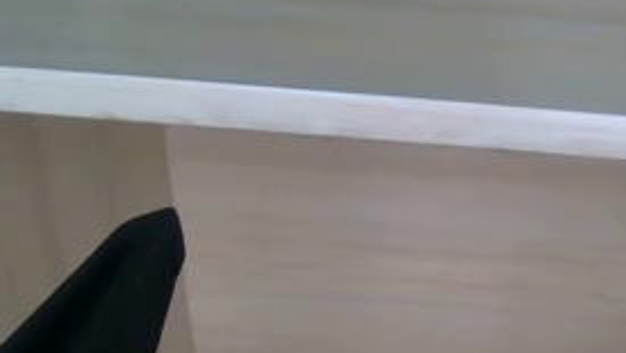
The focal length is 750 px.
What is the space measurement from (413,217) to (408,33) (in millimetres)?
516

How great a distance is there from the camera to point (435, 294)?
88.9 cm

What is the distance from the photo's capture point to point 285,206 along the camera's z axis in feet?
2.781

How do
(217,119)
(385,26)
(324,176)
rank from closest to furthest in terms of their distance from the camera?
(217,119), (385,26), (324,176)

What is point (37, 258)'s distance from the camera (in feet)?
1.857

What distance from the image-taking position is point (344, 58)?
1.022 feet

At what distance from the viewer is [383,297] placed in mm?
899

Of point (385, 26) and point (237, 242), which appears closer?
point (385, 26)

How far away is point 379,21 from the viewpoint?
351mm

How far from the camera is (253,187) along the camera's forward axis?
840 mm

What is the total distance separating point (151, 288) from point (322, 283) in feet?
2.594

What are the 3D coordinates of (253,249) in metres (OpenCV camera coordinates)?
(-0.066, 0.088, 0.886)

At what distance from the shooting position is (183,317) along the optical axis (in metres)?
0.927

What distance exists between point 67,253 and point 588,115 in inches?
17.98

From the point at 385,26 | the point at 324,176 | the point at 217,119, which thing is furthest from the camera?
the point at 324,176

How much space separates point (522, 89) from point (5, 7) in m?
0.231

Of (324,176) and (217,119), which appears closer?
(217,119)

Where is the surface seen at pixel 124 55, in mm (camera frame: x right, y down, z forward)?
(-73, -47, 312)

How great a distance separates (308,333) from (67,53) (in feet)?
2.258

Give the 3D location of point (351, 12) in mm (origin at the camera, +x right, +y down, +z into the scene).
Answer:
(20, -77, 359)

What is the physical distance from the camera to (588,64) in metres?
0.312

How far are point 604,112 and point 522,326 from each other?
26.79 inches

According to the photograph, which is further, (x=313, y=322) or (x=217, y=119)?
(x=313, y=322)
